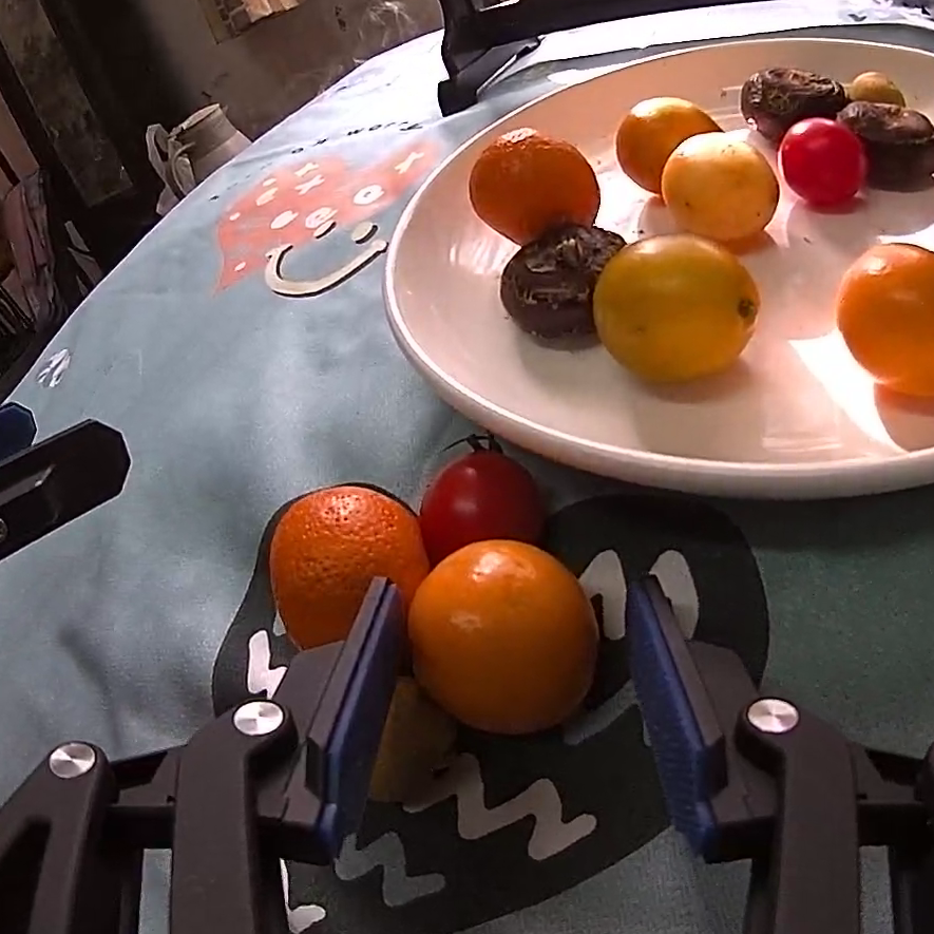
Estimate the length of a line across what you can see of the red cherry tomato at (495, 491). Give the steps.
Actual size ≈ 2.8 cm
Edge pixels: (419, 506), (537, 483)
Size in the image = √((537 − 419)² + (506 − 483)²) = 120 px
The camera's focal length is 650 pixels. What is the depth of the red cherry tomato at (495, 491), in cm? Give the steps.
Distance from the camera = focal length × actual size / size in the image = 650 × 2.8 / 120 = 15.2 cm
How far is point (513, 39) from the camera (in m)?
0.417
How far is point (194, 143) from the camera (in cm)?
88.2
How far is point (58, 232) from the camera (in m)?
1.495
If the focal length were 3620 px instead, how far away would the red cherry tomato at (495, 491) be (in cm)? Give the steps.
Distance from the camera = focal length × actual size / size in the image = 3620 × 2.8 / 120 = 84.5 cm
